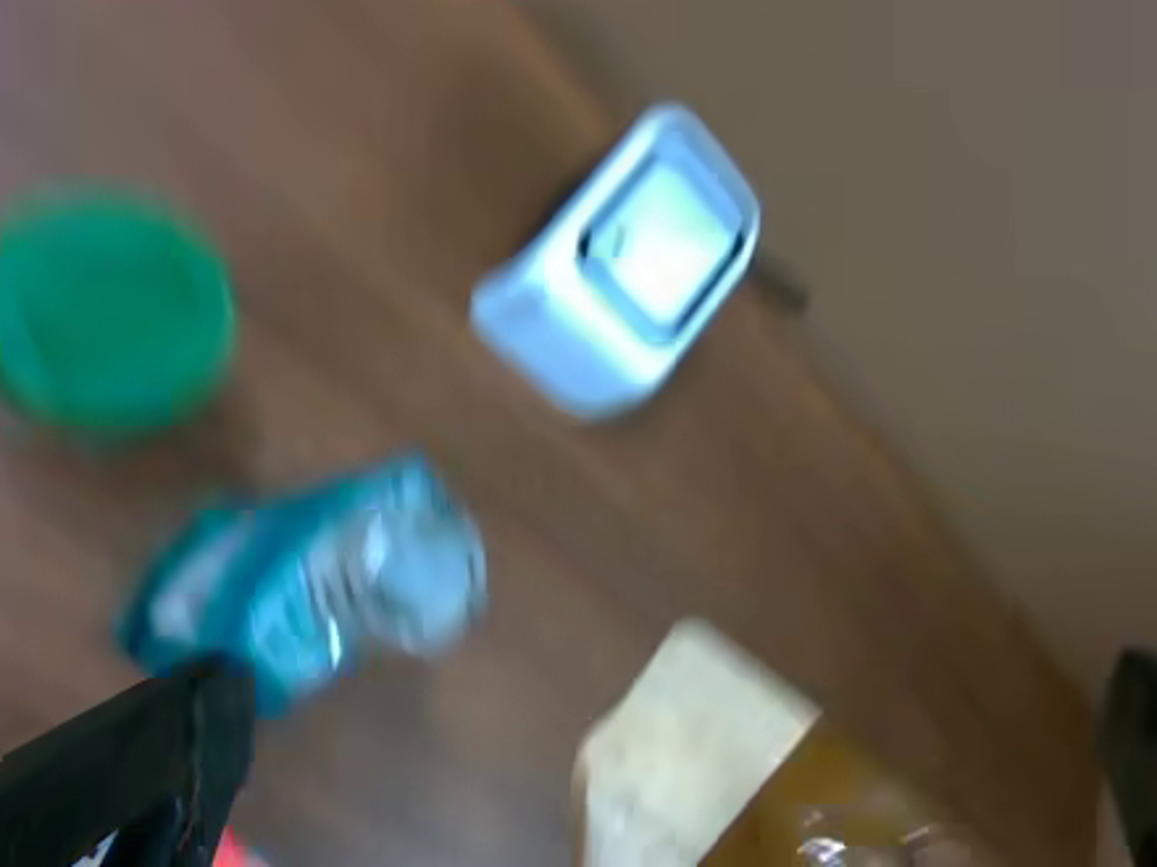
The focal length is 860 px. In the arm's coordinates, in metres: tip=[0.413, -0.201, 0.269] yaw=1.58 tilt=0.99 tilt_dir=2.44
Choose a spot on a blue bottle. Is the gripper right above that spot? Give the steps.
Blue bottle: pixel (311, 581)
Going straight down, the gripper lands at: (89, 624)
Gap right in the image ≈ 0.017 m
Gap up in the image ≈ 0.014 m
Image right, in the arm's axes = (cos(yaw), sin(yaw)) = (cos(1.58), sin(1.58)) = (-0.009, 1.000)
Image up, in the arm's axes = (-sin(yaw), cos(yaw)) = (-1.000, -0.009)
Move = gap right * image right + gap up * image up = 0.017 * (-0.009, 1.000) + 0.014 * (-1.000, -0.009) = (-0.014, 0.017) m
Target = tip + move = (0.413, -0.201) + (-0.014, 0.017) = (0.399, -0.184) m
Length of the move = sqrt((-0.014)^2 + 0.017^2) = 0.022 m
Lined up (within 0.02 m)? 0.022 >= 0.02, so no
